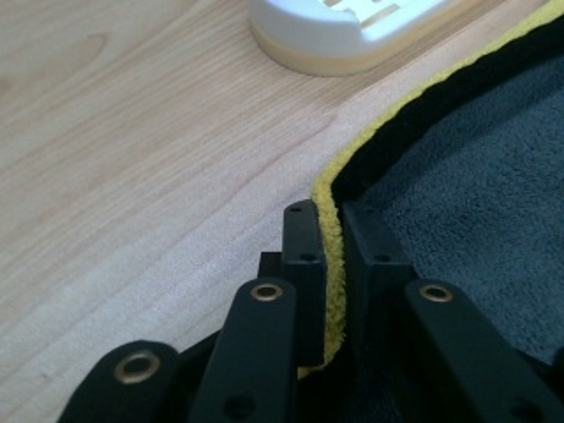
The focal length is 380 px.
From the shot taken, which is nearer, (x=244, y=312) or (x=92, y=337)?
(x=244, y=312)

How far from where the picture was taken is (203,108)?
0.14m

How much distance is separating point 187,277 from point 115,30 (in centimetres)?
11.6

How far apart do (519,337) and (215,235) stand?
8.7 cm

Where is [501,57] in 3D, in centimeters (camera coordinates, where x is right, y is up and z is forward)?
(7.4, 5.2, 12.6)

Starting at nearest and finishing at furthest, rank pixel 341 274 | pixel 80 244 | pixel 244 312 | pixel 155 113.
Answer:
1. pixel 244 312
2. pixel 341 274
3. pixel 80 244
4. pixel 155 113

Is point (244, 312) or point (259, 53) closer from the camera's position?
point (244, 312)

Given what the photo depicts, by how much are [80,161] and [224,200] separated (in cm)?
5.5

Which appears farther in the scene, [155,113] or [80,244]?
[155,113]

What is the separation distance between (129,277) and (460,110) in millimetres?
118

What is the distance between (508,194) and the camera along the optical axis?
0.336ft

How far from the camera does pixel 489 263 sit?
0.09m

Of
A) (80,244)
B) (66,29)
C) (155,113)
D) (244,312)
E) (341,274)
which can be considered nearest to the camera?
(244,312)

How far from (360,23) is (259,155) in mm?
56

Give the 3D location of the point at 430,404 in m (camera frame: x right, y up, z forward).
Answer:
(0.024, -0.031, 0.061)

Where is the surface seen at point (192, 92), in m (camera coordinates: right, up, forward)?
(-0.034, 0.046, 0.147)

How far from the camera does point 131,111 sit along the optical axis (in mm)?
145

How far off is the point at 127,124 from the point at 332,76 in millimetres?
79

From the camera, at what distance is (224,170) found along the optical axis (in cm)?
13.2

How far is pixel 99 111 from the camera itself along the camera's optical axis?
146 millimetres

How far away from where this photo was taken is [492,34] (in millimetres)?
152

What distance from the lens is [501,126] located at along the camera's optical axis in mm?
117

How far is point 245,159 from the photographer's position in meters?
0.13
